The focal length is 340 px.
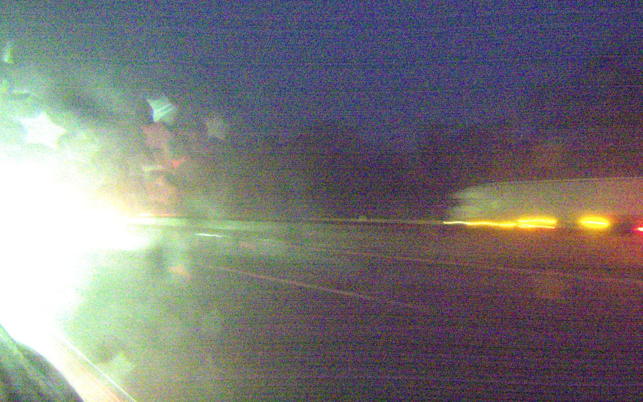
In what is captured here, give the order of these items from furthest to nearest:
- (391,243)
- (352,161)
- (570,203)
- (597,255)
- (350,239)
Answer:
1. (352,161)
2. (570,203)
3. (350,239)
4. (391,243)
5. (597,255)

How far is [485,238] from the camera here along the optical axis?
895cm

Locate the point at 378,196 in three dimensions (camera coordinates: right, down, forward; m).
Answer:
(9.37, -0.65, 56.23)

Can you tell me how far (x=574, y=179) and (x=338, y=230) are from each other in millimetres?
21239

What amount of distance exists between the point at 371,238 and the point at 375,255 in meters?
1.11

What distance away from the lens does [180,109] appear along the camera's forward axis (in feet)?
4.67

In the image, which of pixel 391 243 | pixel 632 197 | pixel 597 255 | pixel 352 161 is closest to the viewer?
pixel 597 255

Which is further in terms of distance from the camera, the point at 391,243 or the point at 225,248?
the point at 225,248

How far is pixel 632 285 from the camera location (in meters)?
5.68

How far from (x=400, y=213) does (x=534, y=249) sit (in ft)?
139

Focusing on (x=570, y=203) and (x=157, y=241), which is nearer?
(x=157, y=241)

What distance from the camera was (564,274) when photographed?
7.08 m

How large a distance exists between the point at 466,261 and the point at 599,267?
2673mm

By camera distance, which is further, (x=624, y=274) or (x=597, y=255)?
(x=597, y=255)

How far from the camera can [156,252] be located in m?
11.1

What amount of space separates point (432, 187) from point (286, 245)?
4969cm

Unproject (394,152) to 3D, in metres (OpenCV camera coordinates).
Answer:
(14.65, -9.44, 69.02)

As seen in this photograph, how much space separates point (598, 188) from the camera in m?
23.4

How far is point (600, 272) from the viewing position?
7.17 meters

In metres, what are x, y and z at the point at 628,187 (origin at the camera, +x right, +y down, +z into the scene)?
(19.94, -0.84, 22.40)

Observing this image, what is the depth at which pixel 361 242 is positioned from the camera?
1121 centimetres

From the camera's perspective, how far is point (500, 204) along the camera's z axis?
27177 mm

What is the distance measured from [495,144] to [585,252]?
158 feet
